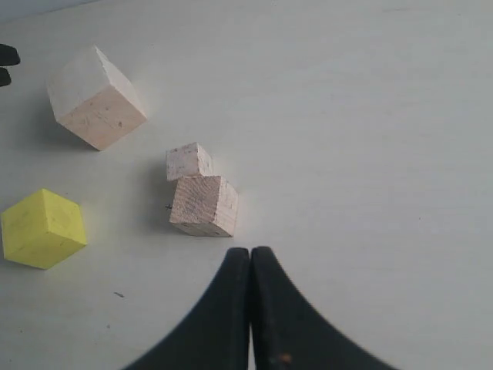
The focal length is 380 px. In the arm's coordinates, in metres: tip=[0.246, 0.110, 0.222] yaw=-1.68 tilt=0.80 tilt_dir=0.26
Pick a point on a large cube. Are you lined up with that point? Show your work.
Large cube: at (41, 227)
Spot straight below the gripper: (338, 306)
Offset right in the image ≈ -0.296 m
Offset up in the image ≈ 0.077 m
Image right, in the arm's axes = (cos(yaw), sin(yaw)) = (cos(-1.68), sin(-1.68)) = (-0.109, -0.994)
Image up, in the arm's axes = (-sin(yaw), cos(yaw)) = (0.994, -0.109)
Move = offset right × image right + offset up × image up = -0.296 × (-0.109, -0.994) + 0.077 × (0.994, -0.109) = (0.109, 0.286) m
Goal = tip + move = (0.246, 0.110) + (0.109, 0.286) = (0.355, 0.396) m
Length of the move = √(0.109² + 0.286²) = 0.306 m
Lined up (within 0.02 m)? 0.306 ≥ 0.02, so no
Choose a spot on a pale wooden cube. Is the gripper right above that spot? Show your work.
Pale wooden cube: at (95, 100)
Spot straight below the gripper: (338, 306)
Offset right in the image ≈ -0.255 m
Offset up in the image ≈ 0.224 m
Image right, in the arm's axes = (cos(yaw), sin(yaw)) = (cos(-1.68), sin(-1.68)) = (-0.109, -0.994)
Image up, in the arm's axes = (-sin(yaw), cos(yaw)) = (0.994, -0.109)
Move = offset right × image right + offset up × image up = -0.255 × (-0.109, -0.994) + 0.224 × (0.994, -0.109) = (0.250, 0.229) m
Goal = tip + move = (0.246, 0.110) + (0.250, 0.229) = (0.496, 0.339) m
Length of the move = √(0.250² + 0.229²) = 0.339 m
Lined up (within 0.02 m)? 0.339 ≥ 0.02, so no
